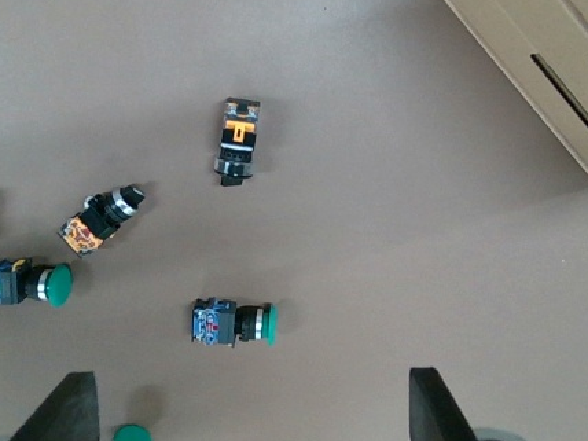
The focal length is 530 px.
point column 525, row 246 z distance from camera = 20.6 inches.
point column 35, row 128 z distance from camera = 18.4 inches.
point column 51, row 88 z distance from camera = 18.1 inches.
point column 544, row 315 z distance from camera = 21.6 inches.
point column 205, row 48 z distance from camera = 17.9 inches.
